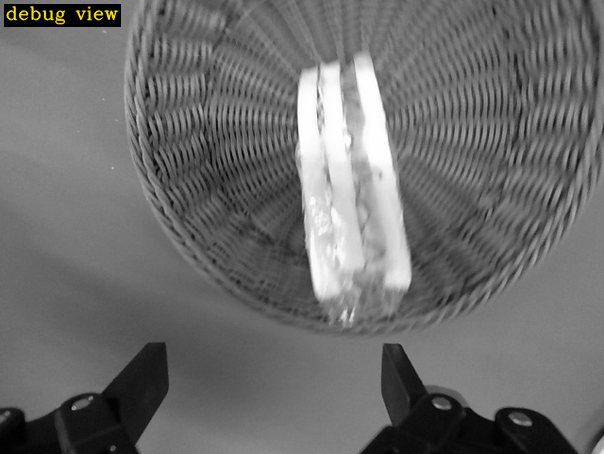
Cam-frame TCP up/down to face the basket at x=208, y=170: Up.
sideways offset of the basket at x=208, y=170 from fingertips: Left 2.4 inches.
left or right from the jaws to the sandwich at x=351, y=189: Right.
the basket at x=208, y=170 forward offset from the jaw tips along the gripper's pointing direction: 5.2 inches.
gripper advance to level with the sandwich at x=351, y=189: 1.7 inches.
